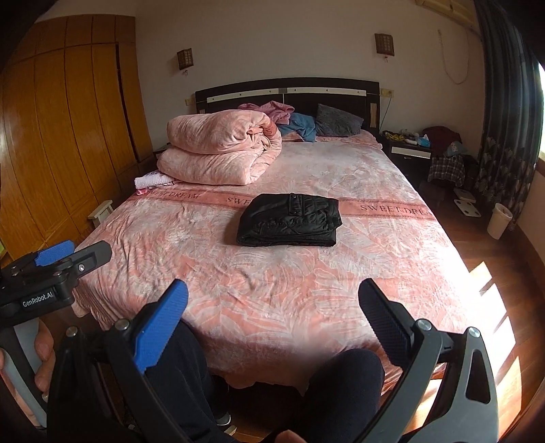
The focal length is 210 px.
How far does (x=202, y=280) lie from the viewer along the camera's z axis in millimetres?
578

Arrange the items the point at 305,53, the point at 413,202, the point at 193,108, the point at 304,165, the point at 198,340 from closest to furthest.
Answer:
1. the point at 198,340
2. the point at 413,202
3. the point at 304,165
4. the point at 305,53
5. the point at 193,108

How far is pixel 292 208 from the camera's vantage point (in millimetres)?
702

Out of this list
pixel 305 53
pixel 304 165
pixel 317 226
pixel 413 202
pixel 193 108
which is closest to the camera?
pixel 317 226

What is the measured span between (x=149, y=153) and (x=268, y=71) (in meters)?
1.857

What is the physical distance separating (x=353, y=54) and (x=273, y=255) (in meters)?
2.110

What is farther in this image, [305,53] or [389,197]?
[305,53]

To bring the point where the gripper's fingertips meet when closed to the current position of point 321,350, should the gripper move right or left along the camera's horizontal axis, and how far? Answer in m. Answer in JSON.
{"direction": "right", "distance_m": 0.107}

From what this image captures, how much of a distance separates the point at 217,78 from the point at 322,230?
7.070ft

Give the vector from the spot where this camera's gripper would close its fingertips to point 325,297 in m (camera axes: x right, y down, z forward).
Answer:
(0.131, 0.150, 0.368)

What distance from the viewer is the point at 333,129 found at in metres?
1.653

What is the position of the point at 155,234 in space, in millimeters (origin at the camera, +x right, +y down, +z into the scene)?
(-486, 46, 766)

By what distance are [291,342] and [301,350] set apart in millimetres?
33

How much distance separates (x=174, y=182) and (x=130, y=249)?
0.592 m

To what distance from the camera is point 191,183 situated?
113.5 centimetres

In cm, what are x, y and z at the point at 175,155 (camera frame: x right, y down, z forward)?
(-58.7, -40.9, 110.4)

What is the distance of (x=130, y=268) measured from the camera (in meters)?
0.620

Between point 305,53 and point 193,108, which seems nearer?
point 305,53

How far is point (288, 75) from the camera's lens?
5.661 feet

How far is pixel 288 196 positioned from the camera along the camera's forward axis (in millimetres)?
762

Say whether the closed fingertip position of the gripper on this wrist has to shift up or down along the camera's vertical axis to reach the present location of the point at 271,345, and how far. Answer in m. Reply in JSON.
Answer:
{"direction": "down", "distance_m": 0.242}

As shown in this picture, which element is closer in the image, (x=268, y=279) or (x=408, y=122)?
(x=268, y=279)

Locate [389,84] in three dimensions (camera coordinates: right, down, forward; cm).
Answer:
(118.6, -142.5, 153.9)

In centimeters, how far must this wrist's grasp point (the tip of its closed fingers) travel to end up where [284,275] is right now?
45.8

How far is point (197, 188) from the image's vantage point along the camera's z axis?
1.070 metres

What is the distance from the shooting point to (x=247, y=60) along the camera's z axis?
1685 millimetres

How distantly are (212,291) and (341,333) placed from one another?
0.356 meters
